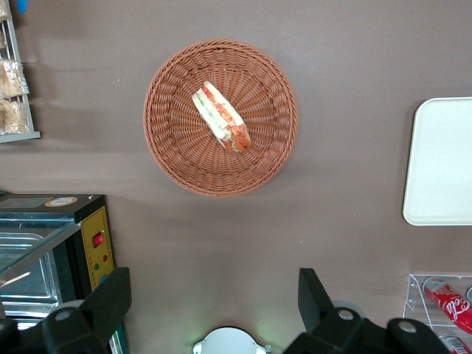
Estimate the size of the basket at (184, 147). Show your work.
Physical size ≈ 29.0 cm
Opposite edges: (220, 39), (220, 196)
Size in the image = 196 - 39 = 157 px
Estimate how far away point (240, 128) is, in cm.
47.7
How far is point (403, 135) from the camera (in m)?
0.576
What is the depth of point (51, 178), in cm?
65.5
